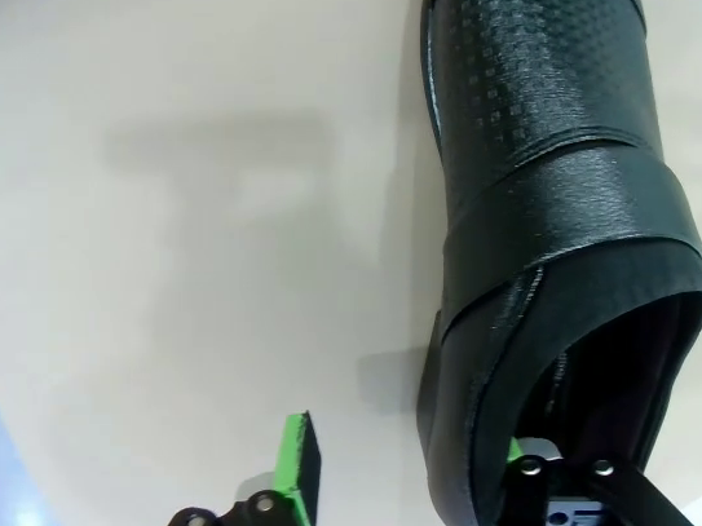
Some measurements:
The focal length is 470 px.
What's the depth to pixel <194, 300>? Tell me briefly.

Depth: 168mm.

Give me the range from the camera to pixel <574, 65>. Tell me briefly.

Roughly 104mm.

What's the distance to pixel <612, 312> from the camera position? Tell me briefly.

It's 91mm away.

